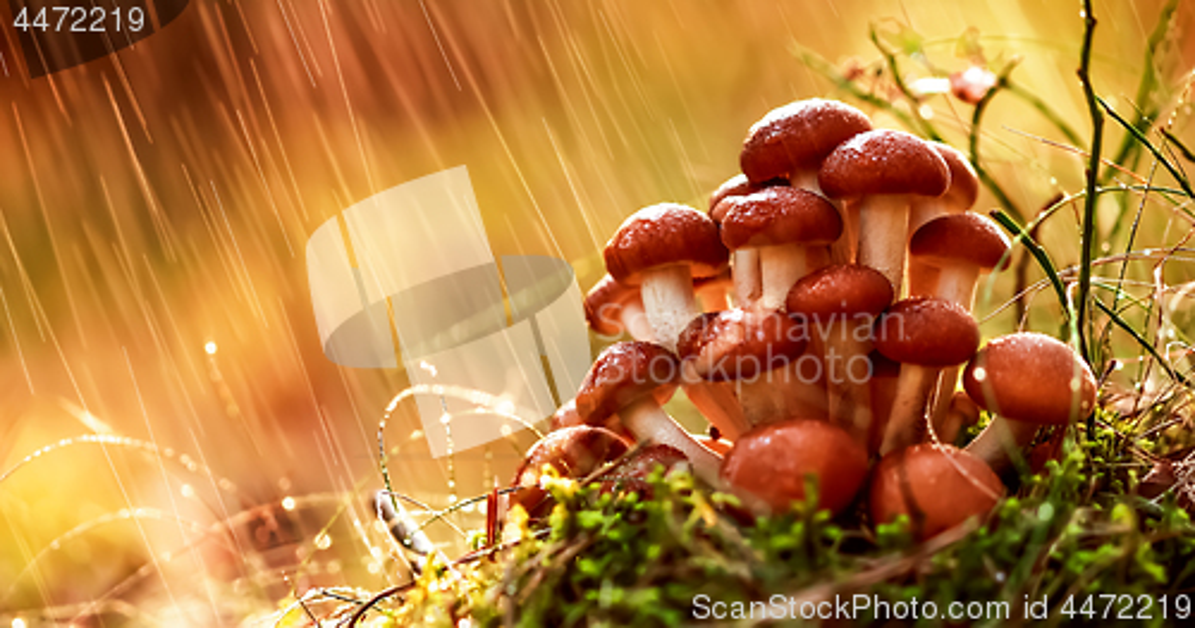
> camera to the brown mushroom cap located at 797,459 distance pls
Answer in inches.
6.3 in.
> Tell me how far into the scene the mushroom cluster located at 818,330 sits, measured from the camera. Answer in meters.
0.193 m.
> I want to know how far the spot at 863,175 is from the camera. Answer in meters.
0.184 m.
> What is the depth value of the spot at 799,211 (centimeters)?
18.6 cm.
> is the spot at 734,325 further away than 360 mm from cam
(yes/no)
No.
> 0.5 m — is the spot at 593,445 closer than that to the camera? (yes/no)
Yes.
